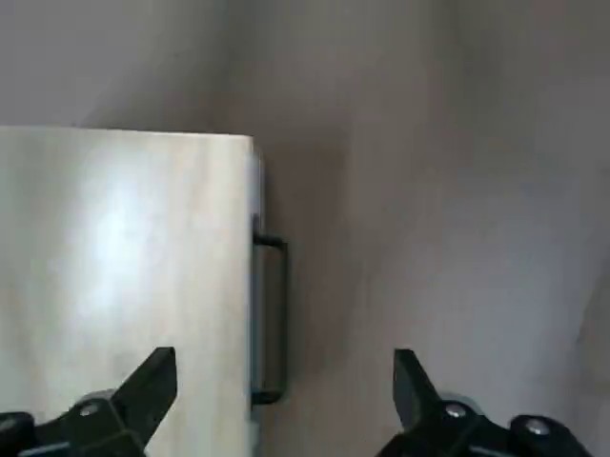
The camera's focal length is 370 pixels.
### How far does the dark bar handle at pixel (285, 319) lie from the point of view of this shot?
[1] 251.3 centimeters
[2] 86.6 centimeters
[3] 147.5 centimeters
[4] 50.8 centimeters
4

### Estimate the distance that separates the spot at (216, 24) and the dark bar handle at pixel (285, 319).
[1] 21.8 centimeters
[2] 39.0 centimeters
2

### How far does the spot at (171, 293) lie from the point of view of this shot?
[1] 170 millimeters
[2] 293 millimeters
2

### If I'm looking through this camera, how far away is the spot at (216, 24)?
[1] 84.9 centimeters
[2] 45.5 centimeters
2

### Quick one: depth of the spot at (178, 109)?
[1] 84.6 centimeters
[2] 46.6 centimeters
2

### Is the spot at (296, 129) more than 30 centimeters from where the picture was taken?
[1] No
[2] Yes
2

